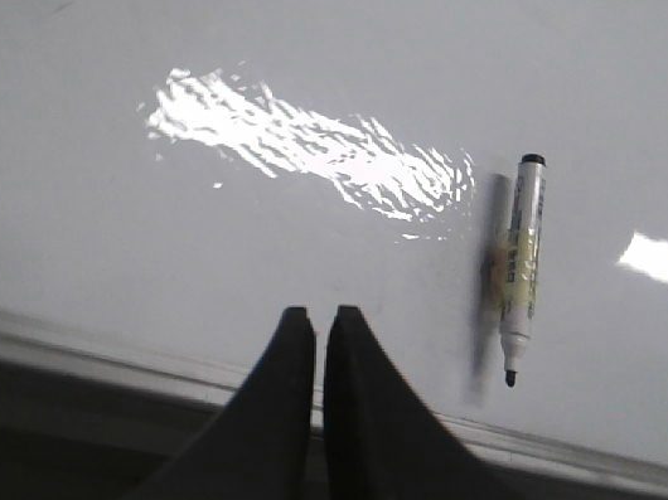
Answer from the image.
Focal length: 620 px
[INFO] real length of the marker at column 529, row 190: 12.9 cm
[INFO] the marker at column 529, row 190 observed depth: 35.1 cm
